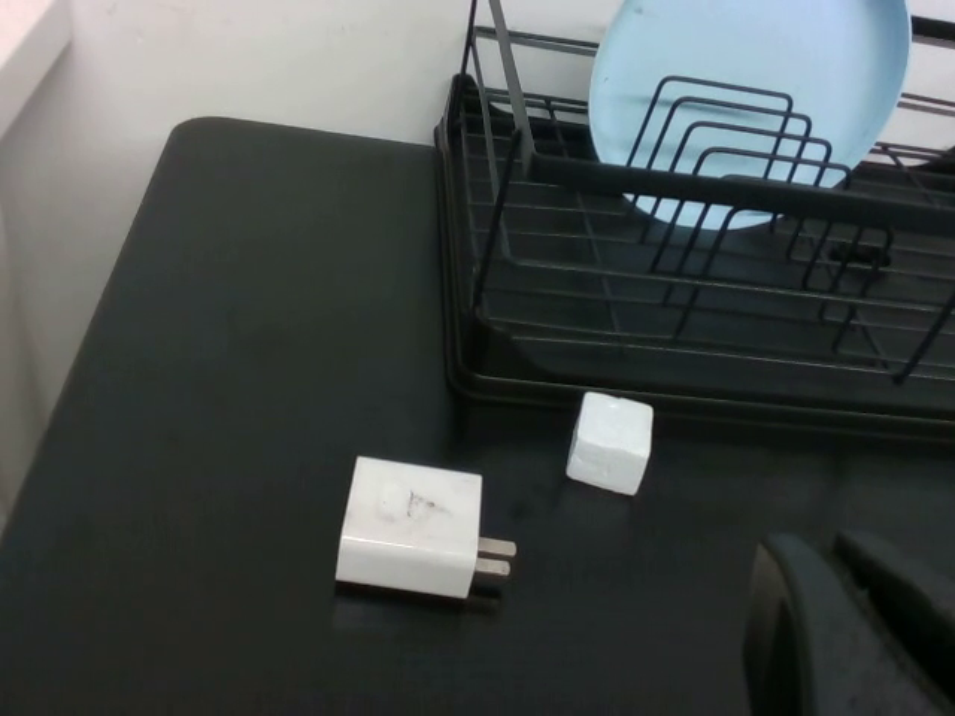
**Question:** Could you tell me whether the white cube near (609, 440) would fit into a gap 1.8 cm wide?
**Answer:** nope

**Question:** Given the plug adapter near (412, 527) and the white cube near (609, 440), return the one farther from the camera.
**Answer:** white cube

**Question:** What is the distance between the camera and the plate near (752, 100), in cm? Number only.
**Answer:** 63.8

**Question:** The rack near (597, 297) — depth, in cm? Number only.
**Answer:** 54.0

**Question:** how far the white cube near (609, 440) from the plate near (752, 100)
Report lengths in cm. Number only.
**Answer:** 32.5

